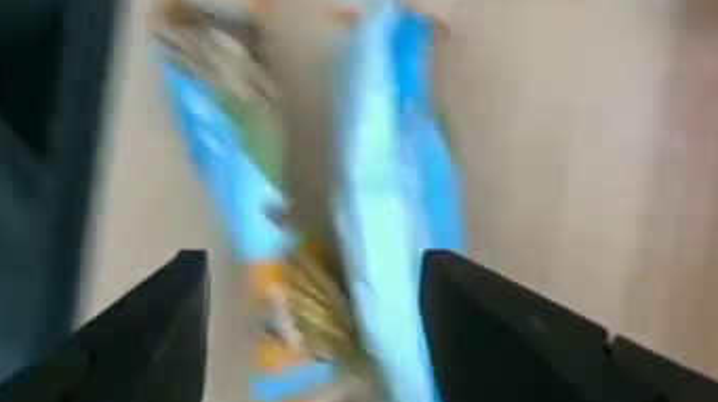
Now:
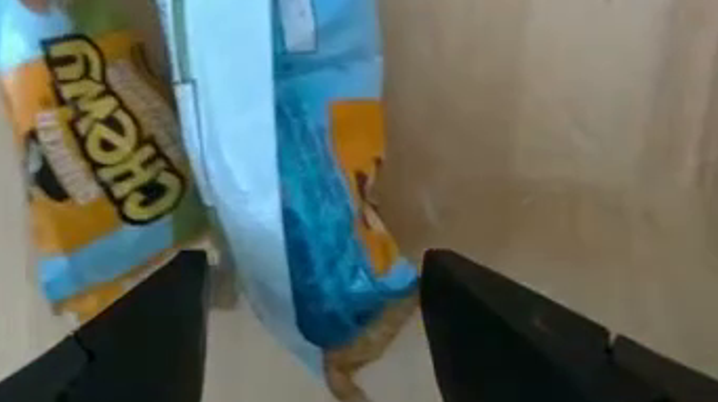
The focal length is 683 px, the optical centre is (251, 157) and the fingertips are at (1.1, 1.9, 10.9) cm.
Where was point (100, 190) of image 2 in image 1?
[301, 337]
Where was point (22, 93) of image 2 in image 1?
[264, 275]
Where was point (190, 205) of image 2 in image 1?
[354, 354]
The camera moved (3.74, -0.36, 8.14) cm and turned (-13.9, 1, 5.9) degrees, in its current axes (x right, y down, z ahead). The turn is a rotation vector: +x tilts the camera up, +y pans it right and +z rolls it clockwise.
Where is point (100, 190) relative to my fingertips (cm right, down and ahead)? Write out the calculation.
In image 1: (301, 337)
Lens distortion: small
With the camera's turn undone = (301, 337) rotated by (13.9, -1, -5.9) degrees = (297, 162)
Shift in x = 297 - 100 = 197 px
Pixels from centre = 297 - 251 = 46 px
Depth = (focal length × move right - pixels from centre × move ahead) / shift = (683 × 3.74 - 46 × 8.14) / 197 = (2554.42 - 374.44) / 197 = 2179.98 / 197 = 11.1 cm
Right of the camera = (x - centre x) × depth / focal length = (100 - 251) × 11.1 / 683 = -2.5 cm
Down from the camera = (y - centre y) × depth / focal length = (190 - 157) × 11.1 / 683 = 0.5 cm
Offset = (right, down, depth) - fingertips = (-2.5, 0.5, 11.1) - (1.1, 1.9, 10.9) = (-3.6, -1.4, 0.2) cm
Between the fingers? maybe
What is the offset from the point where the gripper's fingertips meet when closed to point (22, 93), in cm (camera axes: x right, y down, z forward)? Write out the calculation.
In image 1: (264, 275)
Lens distortion: small
With the camera's turn undone = (264, 275) rotated by (13.9, -1, -5.9) degrees = (255, 107)
Shift in x = 255 - 22 = 233 px
Pixels from centre = 255 - 251 = 4 px
Depth = (focal length × move right - pixels from centre × move ahead) / shift = (683 × 3.74 - 4 × 8.14) / 233 = (2554.42 - 32.56) / 233 = 2521.86 / 233 = 10.8 cm
Right of the camera = (x - centre x) × depth / focal length = (22 - 251) × 10.8 / 683 = -3.6 cm
Down from the camera = (y - centre y) × depth / focal length = (93 - 157) × 10.8 / 683 = -1.0 cm
Offset = (right, down, depth) - fingertips = (-3.6, -1.0, 10.8) - (1.1, 1.9, 10.9) = (-4.7, -2.9, -0.1) cm
Between the fingers? no
